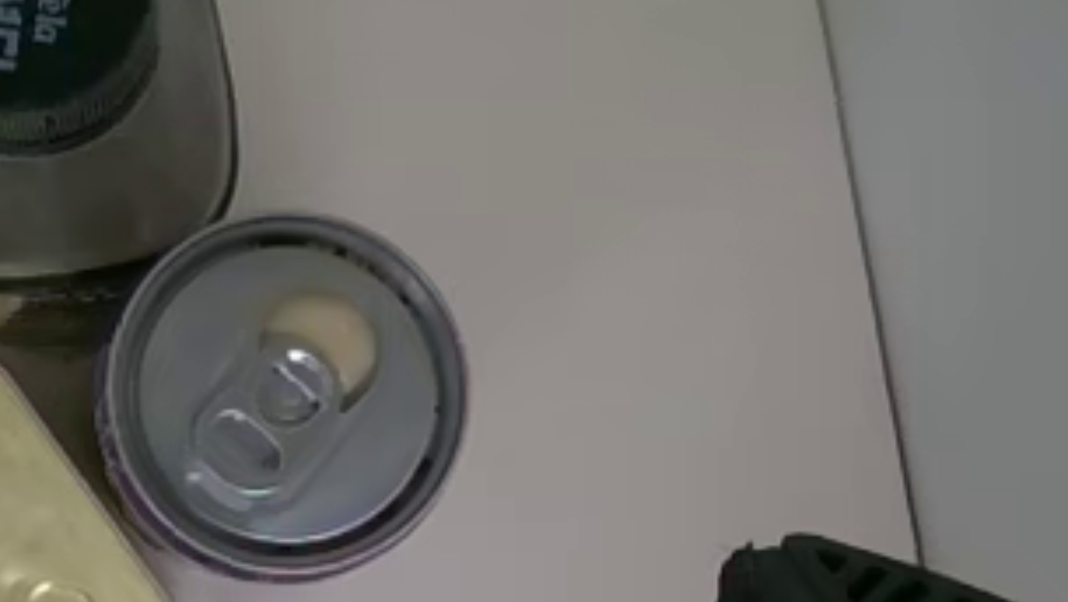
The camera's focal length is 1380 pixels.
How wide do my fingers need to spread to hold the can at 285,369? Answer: I'd say 5.5 cm.
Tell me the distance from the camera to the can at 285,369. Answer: Looks like 20.6 cm.
